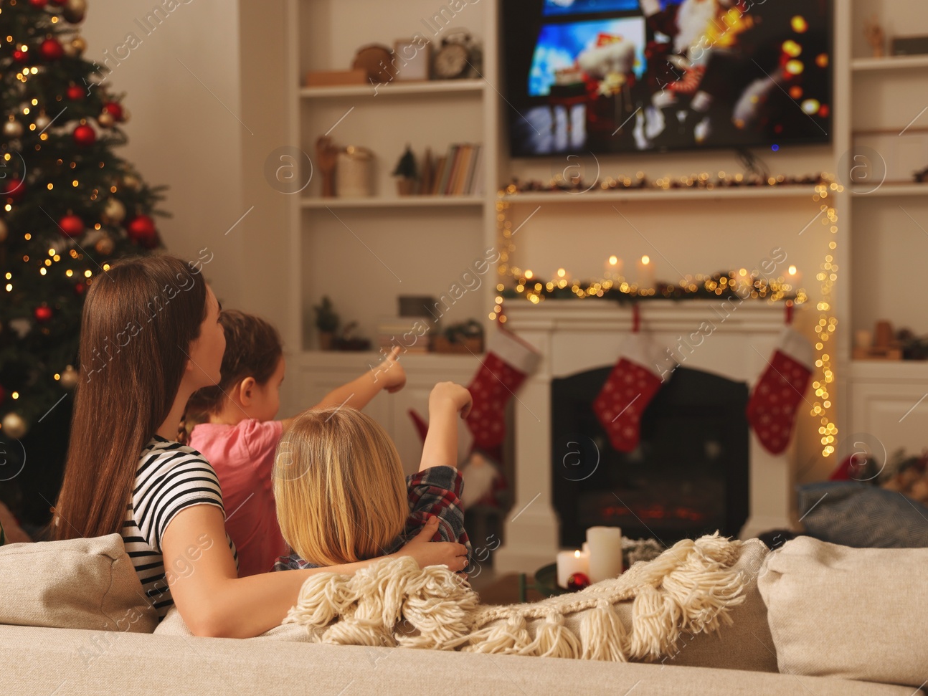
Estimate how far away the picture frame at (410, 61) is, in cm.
422.3
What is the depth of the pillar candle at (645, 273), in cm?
378.3
